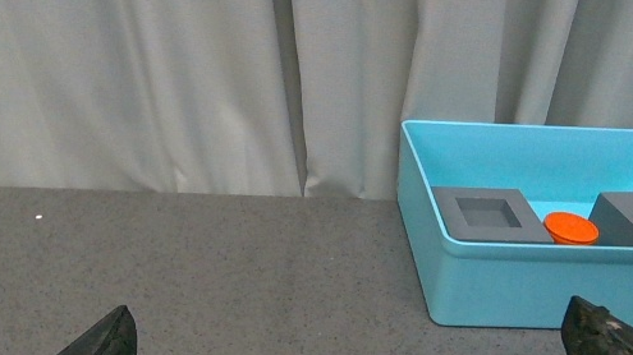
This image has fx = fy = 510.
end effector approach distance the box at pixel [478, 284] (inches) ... 10
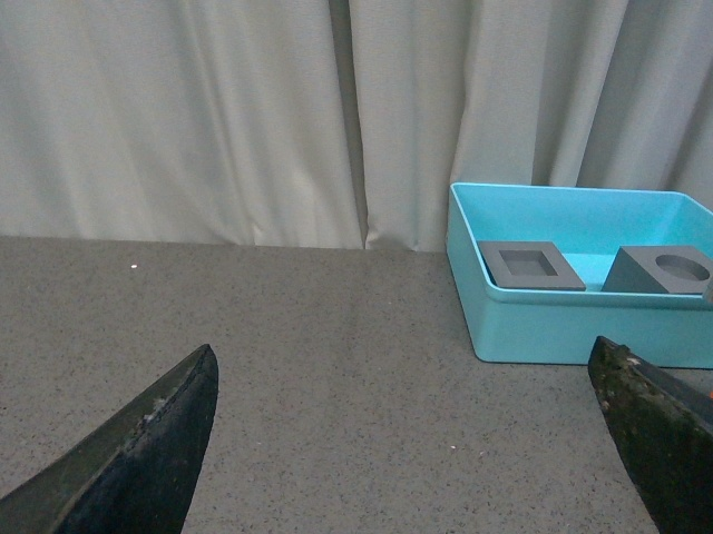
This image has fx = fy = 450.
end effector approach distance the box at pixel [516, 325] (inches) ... 10
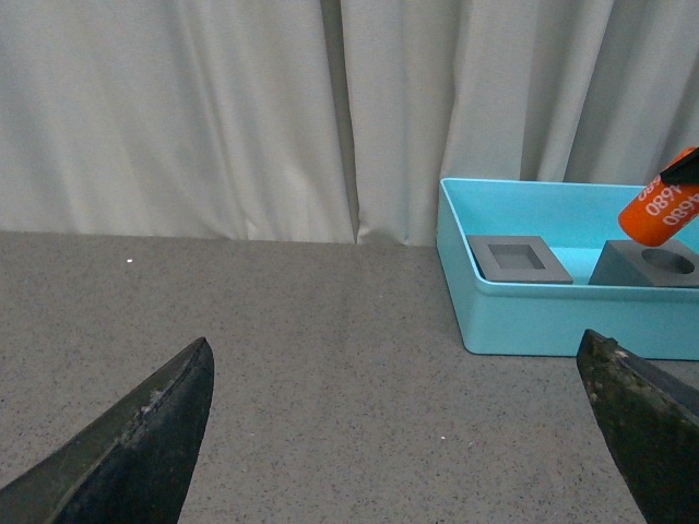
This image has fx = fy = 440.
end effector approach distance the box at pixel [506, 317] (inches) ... 10
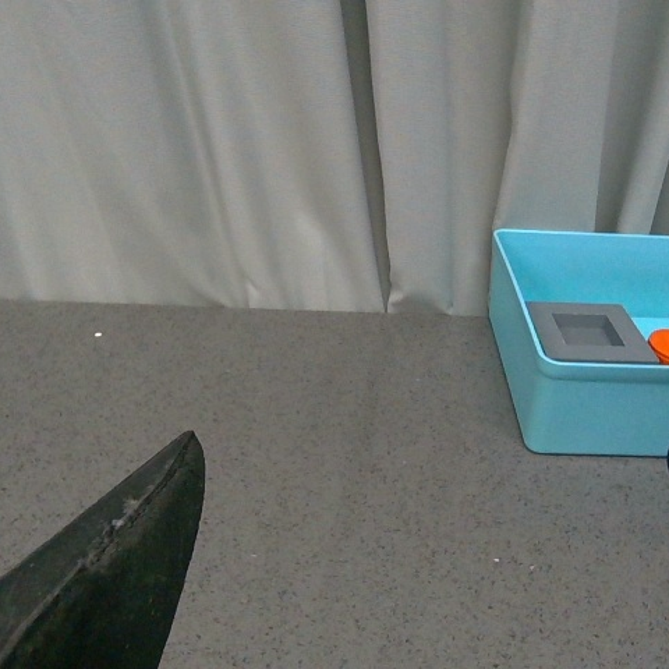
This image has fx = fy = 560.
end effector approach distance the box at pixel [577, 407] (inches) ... 10
